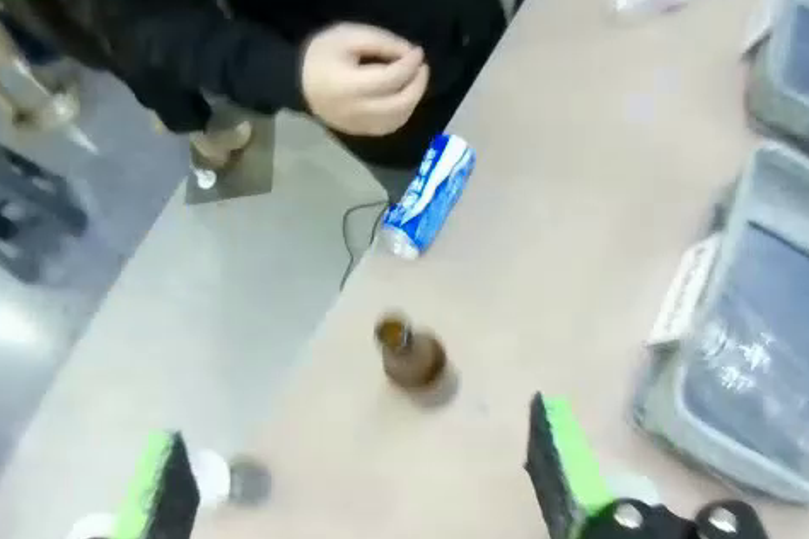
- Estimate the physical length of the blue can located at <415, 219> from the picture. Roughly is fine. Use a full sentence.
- In the real world, the longest dimension of the blue can located at <415, 219> is about 14 cm.
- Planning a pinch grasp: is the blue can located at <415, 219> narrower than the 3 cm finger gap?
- nope
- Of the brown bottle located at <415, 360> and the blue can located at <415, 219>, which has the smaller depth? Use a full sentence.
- Between the blue can located at <415, 219> and the brown bottle located at <415, 360>, the nearer to the camera turns out to be the brown bottle.
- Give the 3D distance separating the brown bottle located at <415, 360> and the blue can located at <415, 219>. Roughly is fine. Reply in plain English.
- Straight-line distance, the brown bottle located at <415, 360> to the blue can located at <415, 219>: 19 cm.
